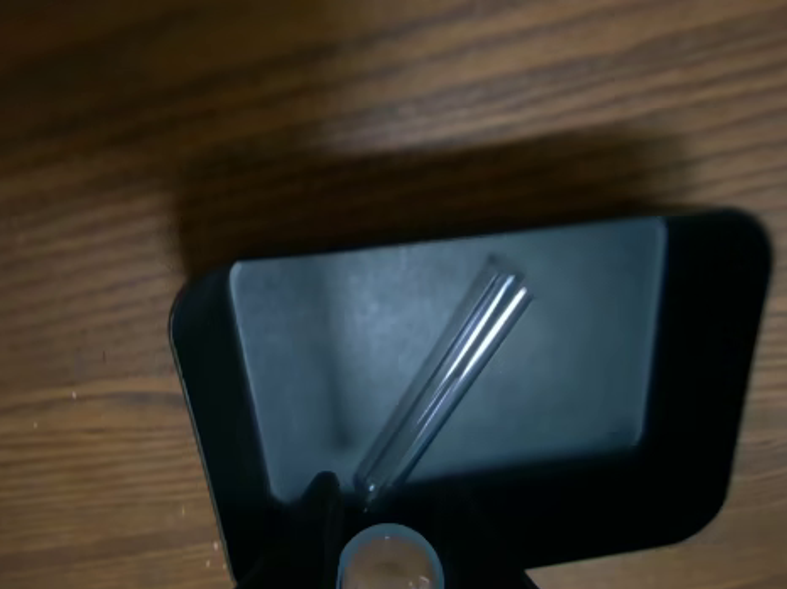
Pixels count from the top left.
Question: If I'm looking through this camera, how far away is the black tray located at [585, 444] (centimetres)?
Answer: 23.4 cm

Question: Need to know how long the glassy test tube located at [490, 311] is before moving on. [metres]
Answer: 0.113 m

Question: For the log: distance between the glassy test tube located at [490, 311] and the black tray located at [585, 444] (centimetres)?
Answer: 7.9 cm

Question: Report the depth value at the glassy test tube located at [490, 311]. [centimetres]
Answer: 20.6 cm

